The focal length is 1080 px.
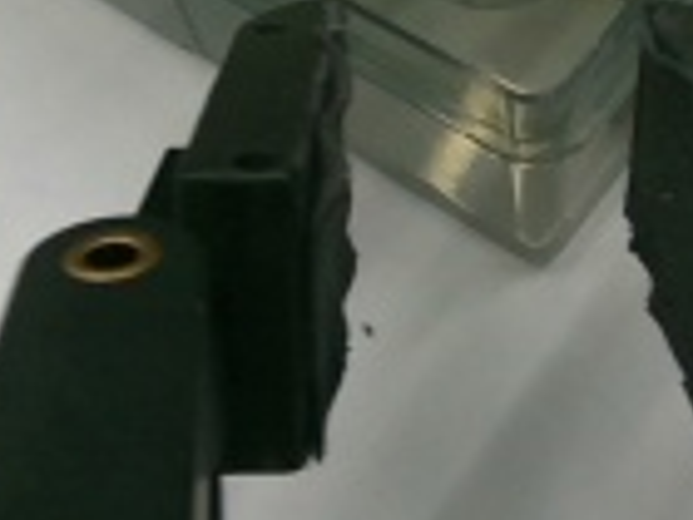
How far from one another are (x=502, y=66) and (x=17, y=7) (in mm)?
113

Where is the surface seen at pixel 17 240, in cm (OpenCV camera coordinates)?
(-4.8, -0.3, 16.2)

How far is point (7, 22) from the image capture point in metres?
0.183

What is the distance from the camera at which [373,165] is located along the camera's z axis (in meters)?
0.155

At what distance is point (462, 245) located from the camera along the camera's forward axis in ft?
0.490

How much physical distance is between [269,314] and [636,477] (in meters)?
0.070

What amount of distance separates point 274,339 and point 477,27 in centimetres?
4.0

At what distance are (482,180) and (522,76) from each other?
0.023 m

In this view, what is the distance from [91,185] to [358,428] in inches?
2.24

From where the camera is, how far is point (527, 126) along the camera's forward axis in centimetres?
10.0

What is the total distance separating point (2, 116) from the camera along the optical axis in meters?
0.173

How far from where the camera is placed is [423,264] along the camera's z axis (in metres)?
0.149

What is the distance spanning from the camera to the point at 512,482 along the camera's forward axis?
0.439 feet

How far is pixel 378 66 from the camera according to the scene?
10.9 centimetres

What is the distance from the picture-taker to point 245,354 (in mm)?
81

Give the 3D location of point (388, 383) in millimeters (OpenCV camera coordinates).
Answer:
(6, 16, 142)

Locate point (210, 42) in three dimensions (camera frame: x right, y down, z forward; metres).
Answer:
(-0.020, -0.033, 0.160)
